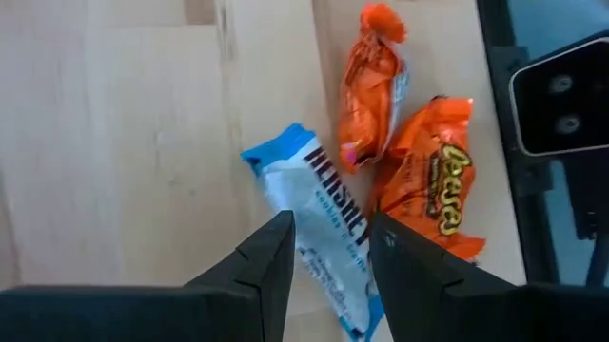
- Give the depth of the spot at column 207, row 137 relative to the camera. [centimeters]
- 12.7 centimeters
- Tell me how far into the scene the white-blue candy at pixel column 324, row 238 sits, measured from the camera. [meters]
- 0.116 meters
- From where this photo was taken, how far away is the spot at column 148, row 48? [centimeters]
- 12.4 centimeters
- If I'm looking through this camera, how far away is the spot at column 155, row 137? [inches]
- 4.8 inches
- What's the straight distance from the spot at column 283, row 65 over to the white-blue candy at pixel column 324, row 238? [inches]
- 3.1 inches
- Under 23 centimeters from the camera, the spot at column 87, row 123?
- Yes
